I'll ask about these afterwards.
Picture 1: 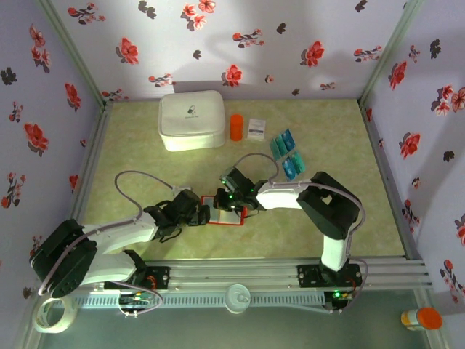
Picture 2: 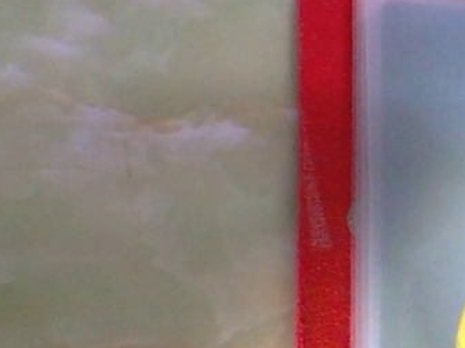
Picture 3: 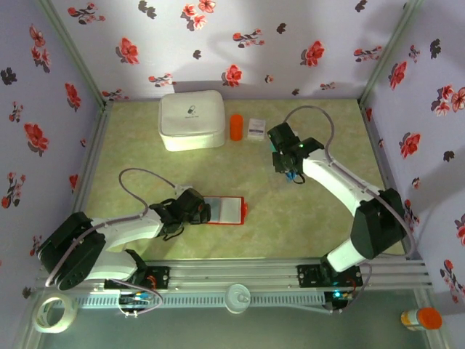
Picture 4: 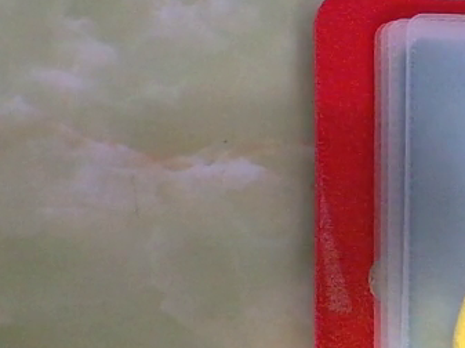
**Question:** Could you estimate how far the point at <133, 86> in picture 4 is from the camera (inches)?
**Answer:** 3.9in.

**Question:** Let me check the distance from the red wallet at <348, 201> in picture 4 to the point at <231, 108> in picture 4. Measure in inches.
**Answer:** 1.1in.

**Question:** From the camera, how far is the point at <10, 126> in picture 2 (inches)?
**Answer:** 3.9in.

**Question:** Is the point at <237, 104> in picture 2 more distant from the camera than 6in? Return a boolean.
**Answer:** False

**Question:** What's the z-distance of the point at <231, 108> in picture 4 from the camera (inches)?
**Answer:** 4.1in.

